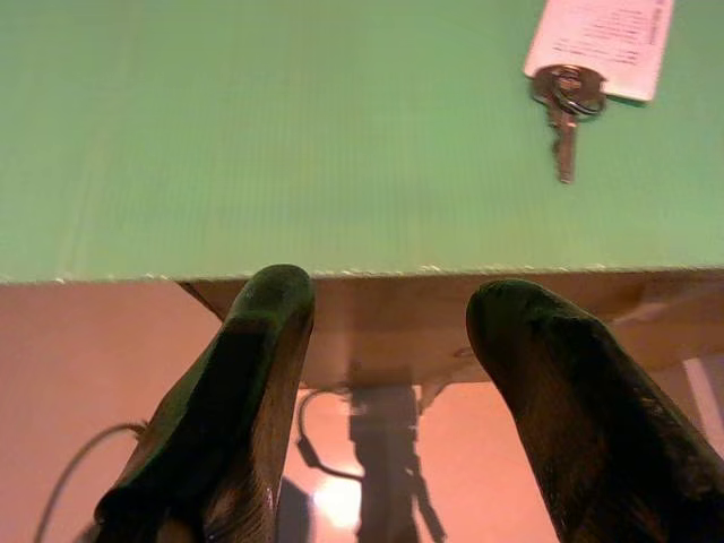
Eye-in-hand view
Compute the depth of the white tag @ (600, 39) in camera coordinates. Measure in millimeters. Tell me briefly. Looking through the camera, the white tag @ (600, 39) is about 185 millimeters away.
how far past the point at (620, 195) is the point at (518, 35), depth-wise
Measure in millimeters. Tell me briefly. Measured from the camera, the point at (518, 35) sits behind the point at (620, 195) by 25 millimeters.
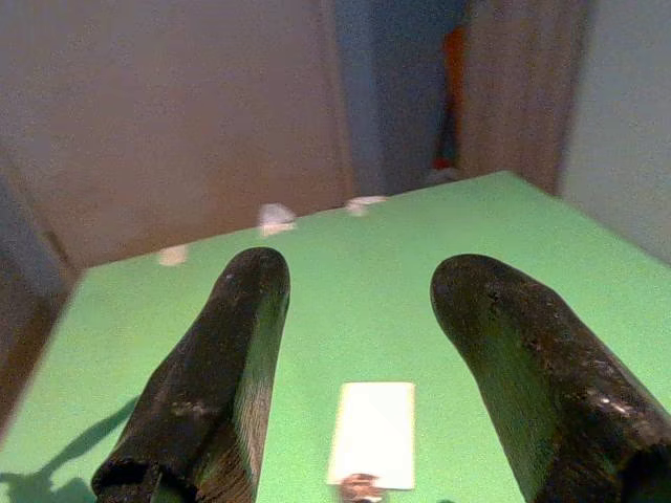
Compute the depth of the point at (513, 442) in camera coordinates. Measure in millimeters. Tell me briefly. Looking through the camera, the point at (513, 442) is about 75 millimeters away.
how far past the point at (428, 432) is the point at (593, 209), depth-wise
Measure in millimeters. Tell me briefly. Measured from the camera, the point at (593, 209) sits behind the point at (428, 432) by 194 millimeters.
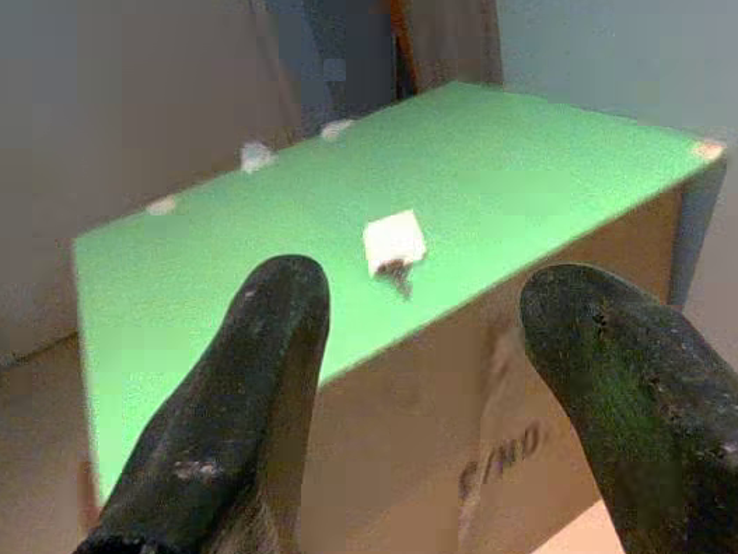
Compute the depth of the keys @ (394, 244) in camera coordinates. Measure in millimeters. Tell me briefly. Looking through the camera, the keys @ (394, 244) is about 489 millimeters away.
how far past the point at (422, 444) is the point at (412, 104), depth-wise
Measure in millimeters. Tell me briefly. Measured from the camera, the point at (412, 104) sits behind the point at (422, 444) by 312 millimeters.
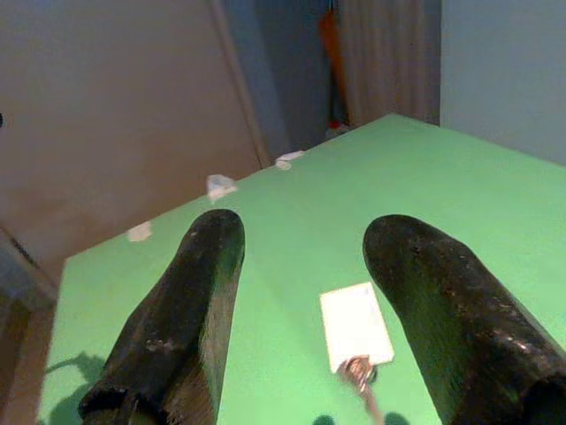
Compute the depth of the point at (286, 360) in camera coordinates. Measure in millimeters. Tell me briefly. Looking through the camera, the point at (286, 360) is about 317 millimeters away.
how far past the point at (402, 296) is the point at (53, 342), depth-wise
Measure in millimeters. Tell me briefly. Measured from the camera, the point at (53, 342) sits behind the point at (402, 296) by 316 millimeters.
